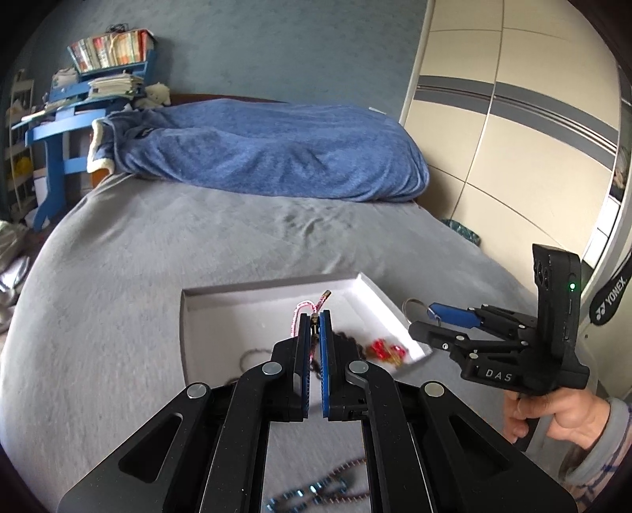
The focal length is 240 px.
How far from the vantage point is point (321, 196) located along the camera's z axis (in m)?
0.871

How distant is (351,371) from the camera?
2.86 inches

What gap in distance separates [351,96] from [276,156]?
1171 millimetres

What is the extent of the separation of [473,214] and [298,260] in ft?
4.337

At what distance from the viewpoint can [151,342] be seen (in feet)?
0.778

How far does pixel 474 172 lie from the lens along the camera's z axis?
1.214m

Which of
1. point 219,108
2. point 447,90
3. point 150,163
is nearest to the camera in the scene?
point 150,163

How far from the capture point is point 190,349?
0.807 feet

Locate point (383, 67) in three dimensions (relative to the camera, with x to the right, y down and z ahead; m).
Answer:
(0.526, -1.513, 1.403)

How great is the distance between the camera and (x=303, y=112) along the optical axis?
0.982 metres

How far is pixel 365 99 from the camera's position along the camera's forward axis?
154.2cm

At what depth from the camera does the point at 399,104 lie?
5.407 ft

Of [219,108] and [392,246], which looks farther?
[219,108]

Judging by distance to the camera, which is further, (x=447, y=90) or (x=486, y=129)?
(x=447, y=90)

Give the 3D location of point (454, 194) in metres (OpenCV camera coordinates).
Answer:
(0.919, -0.438, 1.390)

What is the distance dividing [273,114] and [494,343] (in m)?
1.084

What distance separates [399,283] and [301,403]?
45.1 centimetres

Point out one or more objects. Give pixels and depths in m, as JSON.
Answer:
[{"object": "blue blanket", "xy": [269, 146], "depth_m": 0.786}]
